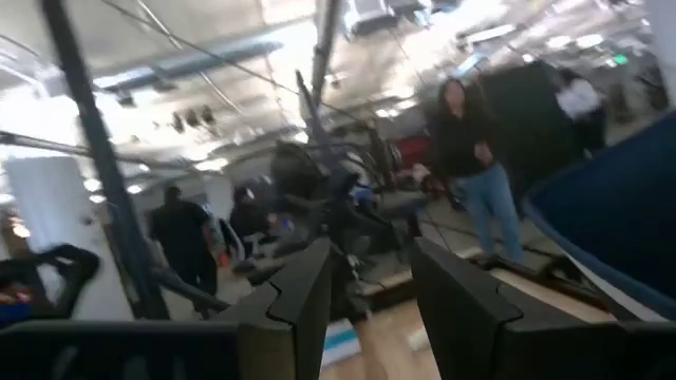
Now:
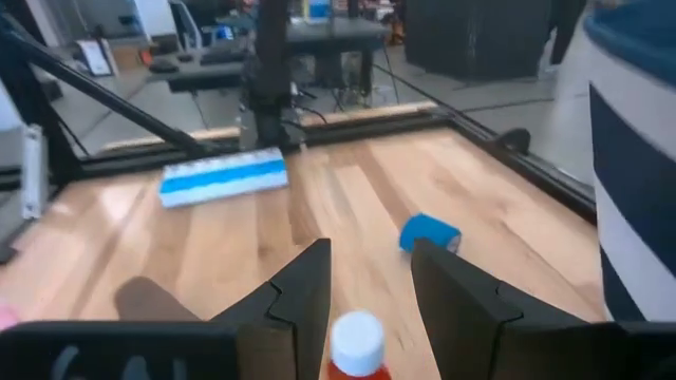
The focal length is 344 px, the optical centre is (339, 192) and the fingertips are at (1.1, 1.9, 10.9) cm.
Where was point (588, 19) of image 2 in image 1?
[528, 199]
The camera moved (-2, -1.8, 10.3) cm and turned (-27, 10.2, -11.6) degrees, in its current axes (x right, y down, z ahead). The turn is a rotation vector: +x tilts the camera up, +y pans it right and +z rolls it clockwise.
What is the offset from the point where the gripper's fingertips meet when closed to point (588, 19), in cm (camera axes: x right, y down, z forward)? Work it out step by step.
In image 1: (528, 199)
Lens distortion: small
Corrected for the turn = (528, 199) rotated by (27, -10.2, 11.6) degrees = (477, 67)
Parallax in x = 477 - 588 = -111 px
Pixels from centre = 477 - 339 = 138 px
Depth = (focal length * move right - pixels from centre * move ahead) / parallax = (344 * (-2) - 138 * 10.3) / (-111) = (-688 - 1421.4) / (-111) = -2109.4 / (-111) = 19.0 cm
Right of the camera: about 13.9 cm
Down from the camera: about -9.7 cm
From the fingertips = (right, down, depth) - fingertips = (13.9, -9.7, 19.0) - (1.1, 1.9, 10.9) = (12.8, -11.6, 8.1) cm
Is that point where the fingertips would close? no
